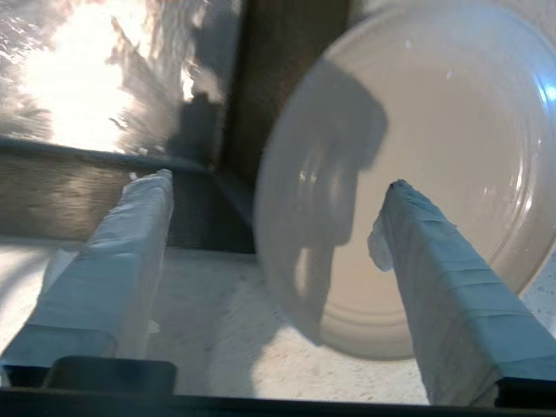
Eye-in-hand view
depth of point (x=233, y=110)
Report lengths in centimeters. 38.1 cm from the camera.
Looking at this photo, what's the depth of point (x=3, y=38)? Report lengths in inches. Roughly 12.7 in.
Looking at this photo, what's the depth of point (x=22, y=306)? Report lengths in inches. The depth is 7.2 in.
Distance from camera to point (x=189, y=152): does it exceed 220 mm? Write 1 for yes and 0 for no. 1
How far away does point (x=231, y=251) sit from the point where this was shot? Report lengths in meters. Roughly 0.217 m from the viewpoint.
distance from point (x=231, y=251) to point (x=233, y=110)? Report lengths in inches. ~8.2 in
